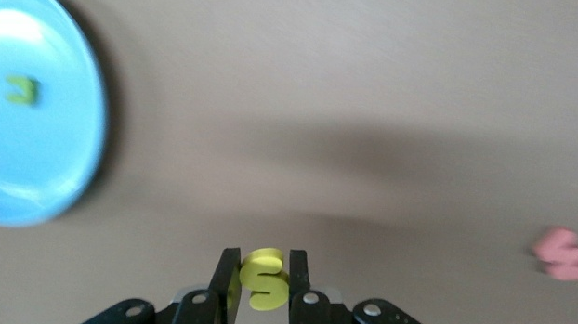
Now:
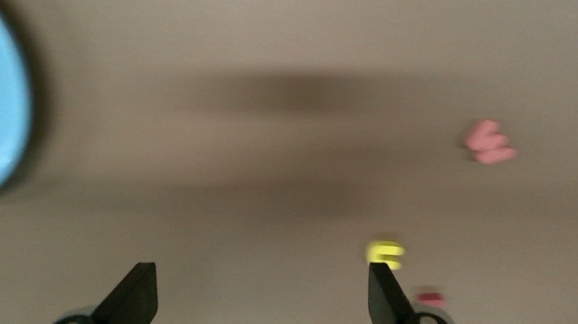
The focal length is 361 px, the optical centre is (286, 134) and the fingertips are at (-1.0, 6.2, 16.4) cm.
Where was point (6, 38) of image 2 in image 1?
[93, 62]
